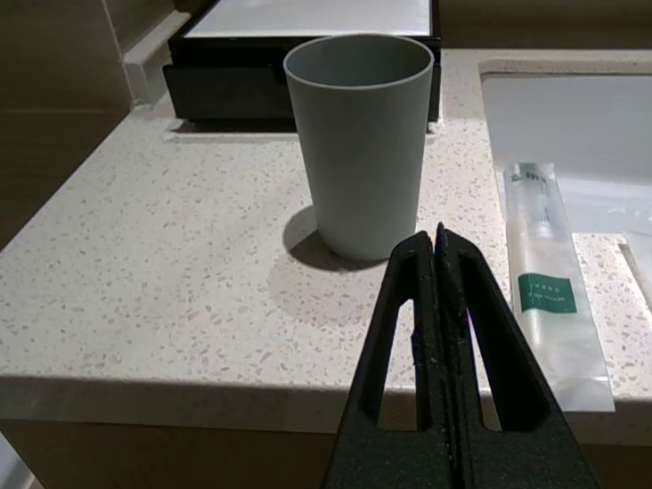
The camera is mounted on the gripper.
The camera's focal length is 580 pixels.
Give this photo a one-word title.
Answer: Countertop
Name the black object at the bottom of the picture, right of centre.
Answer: It is the gripper, with its two jaws close together.
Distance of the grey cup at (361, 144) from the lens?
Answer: Maybe 29.7 centimetres.
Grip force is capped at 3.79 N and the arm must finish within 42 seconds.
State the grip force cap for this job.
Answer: 3.79 N
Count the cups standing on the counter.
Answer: There is one cup on the counter.
